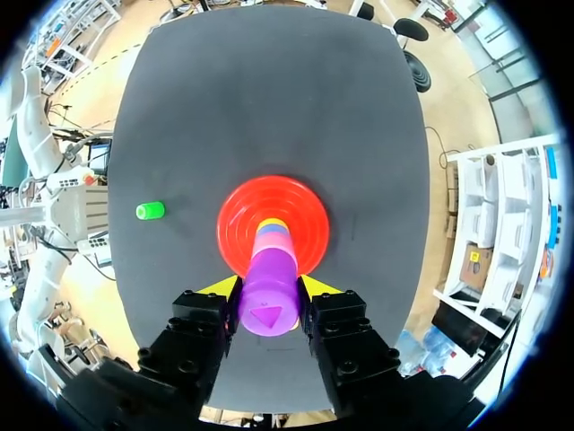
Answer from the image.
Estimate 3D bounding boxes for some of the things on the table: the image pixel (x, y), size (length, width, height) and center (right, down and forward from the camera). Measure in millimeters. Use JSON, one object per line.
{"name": "green cup", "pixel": [150, 210], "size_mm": [28, 26, 53], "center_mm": [-218, -6, 253]}

